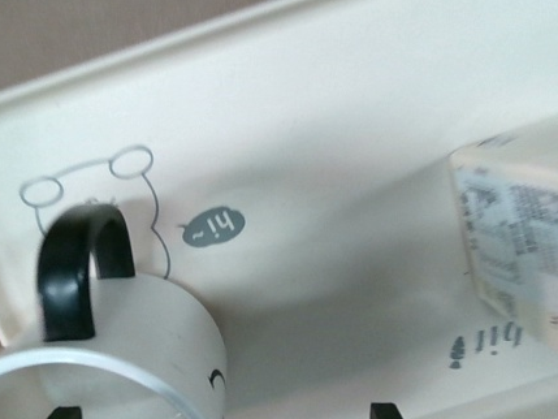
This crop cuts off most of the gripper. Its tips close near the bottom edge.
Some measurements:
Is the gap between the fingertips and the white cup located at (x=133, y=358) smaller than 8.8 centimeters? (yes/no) yes
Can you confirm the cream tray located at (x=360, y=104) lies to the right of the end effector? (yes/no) yes
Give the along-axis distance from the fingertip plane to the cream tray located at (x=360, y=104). about 5.8 centimeters
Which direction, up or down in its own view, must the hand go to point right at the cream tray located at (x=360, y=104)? up
